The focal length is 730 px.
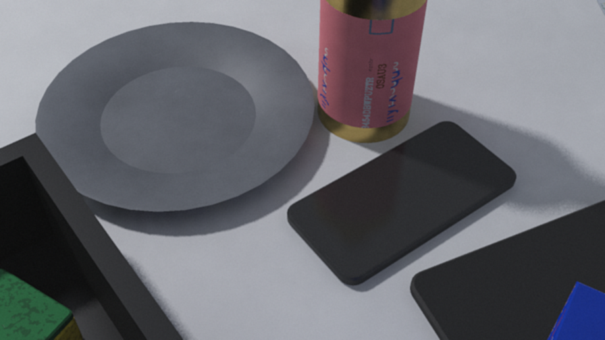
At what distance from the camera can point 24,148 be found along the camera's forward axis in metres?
0.409

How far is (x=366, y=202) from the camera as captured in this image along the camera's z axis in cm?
47.0

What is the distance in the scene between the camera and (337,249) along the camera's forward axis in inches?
17.50

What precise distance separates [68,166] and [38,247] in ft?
0.197

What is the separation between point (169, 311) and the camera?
1.392ft

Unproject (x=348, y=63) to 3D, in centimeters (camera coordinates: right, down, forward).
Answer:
(2.9, -6.9, 46.9)

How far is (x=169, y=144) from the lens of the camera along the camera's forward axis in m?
0.510

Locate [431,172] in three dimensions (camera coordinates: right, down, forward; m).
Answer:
(0.087, 0.002, 0.488)

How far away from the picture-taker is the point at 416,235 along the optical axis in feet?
1.484

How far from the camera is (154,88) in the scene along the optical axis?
55.1 centimetres

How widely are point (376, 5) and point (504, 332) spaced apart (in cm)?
20.3

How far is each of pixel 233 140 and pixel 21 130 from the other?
0.509 feet

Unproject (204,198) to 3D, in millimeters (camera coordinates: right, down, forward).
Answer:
(-63, 18, 463)

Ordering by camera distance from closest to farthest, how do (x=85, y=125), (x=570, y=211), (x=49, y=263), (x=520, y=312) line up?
(x=520, y=312), (x=49, y=263), (x=570, y=211), (x=85, y=125)

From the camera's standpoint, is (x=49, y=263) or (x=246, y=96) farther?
(x=246, y=96)

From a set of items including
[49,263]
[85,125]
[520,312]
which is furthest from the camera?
[85,125]

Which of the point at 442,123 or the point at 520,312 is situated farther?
the point at 442,123

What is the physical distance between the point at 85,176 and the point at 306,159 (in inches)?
5.86

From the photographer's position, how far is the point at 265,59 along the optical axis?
1.840 ft

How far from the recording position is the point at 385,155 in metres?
0.498

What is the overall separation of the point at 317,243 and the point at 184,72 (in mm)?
195

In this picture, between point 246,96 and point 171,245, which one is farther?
point 246,96

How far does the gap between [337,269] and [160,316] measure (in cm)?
13.2
